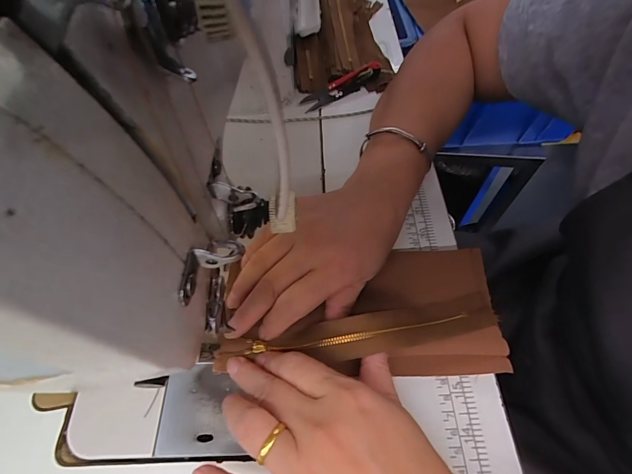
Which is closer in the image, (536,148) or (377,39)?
(377,39)

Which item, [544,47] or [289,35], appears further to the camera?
[289,35]

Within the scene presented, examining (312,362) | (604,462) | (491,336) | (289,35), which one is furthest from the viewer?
(289,35)

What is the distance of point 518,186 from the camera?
742mm

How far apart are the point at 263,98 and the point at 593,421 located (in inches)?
18.30

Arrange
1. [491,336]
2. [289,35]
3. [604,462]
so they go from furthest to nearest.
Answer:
[289,35], [604,462], [491,336]

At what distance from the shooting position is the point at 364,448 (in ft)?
0.53

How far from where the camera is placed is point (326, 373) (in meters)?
0.19

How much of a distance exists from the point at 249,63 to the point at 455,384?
12.87 inches

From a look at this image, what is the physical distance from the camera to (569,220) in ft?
0.87

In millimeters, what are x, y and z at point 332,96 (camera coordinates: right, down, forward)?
(20, -165, 389)

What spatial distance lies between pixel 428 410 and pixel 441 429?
0.51 inches

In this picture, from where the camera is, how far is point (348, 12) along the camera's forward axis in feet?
1.48

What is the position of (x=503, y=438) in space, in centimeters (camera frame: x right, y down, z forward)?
(12.0, 12.9, 21.2)

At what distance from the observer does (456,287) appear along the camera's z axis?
26.5 cm

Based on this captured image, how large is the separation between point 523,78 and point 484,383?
0.25 m

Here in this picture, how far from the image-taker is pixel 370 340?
0.738 feet

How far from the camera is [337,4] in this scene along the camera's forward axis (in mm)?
442

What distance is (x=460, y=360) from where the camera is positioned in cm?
23.4

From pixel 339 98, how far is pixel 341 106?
14 millimetres

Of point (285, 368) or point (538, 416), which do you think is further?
point (538, 416)

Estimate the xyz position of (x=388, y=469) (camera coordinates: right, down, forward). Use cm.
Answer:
(3.5, 11.0, 15.8)

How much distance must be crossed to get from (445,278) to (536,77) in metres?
0.18
